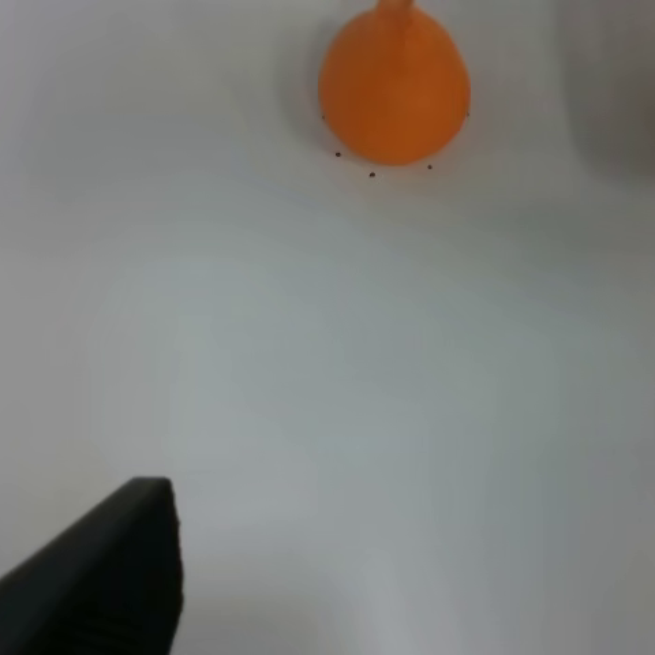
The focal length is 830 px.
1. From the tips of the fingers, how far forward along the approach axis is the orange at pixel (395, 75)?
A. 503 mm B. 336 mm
B
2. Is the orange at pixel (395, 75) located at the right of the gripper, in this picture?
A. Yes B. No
B
